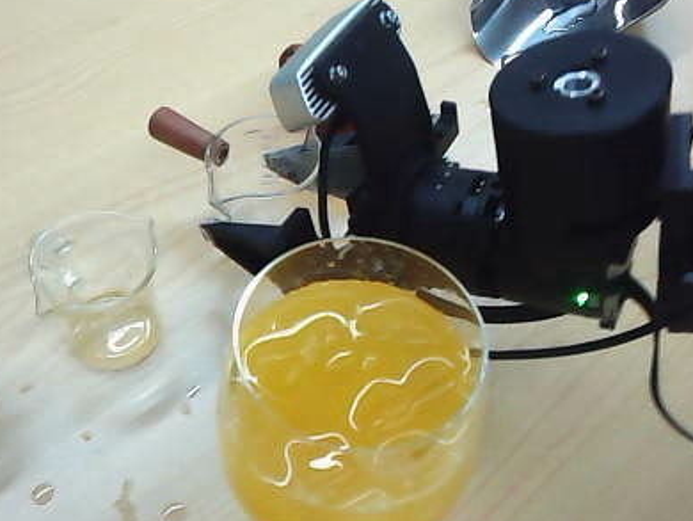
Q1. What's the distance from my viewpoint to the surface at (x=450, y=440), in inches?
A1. About 8.4 in.

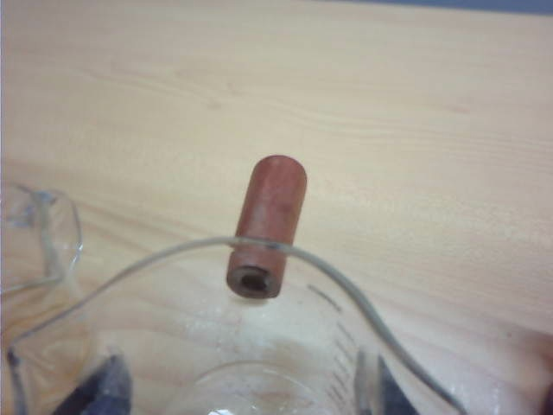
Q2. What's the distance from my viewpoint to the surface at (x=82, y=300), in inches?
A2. About 6.6 in.

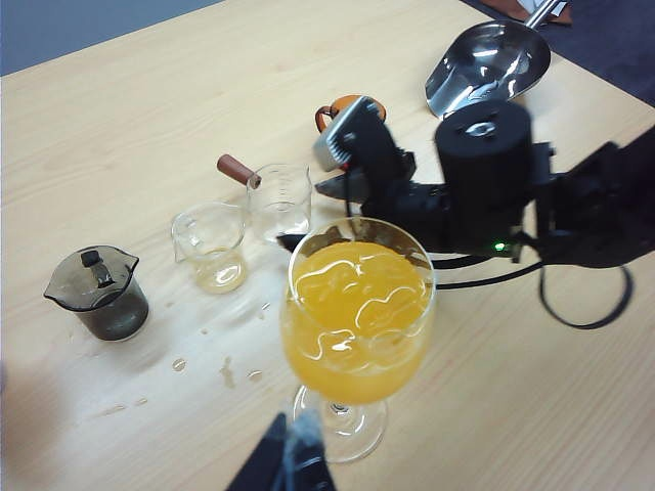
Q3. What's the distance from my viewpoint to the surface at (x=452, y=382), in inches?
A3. About 15.1 in.

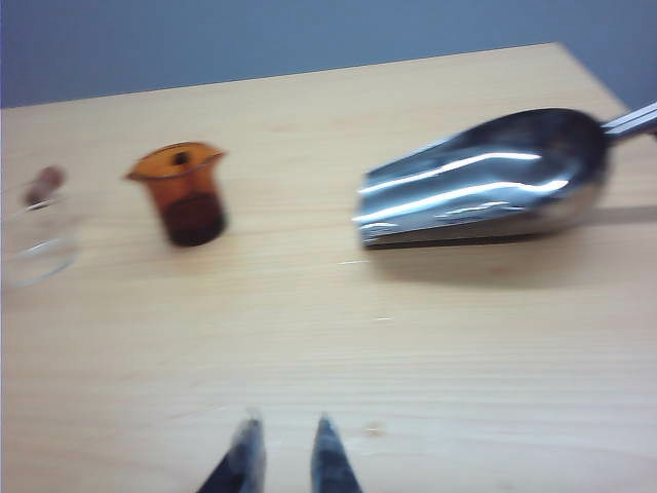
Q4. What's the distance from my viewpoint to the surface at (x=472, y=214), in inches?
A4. About 11.8 in.

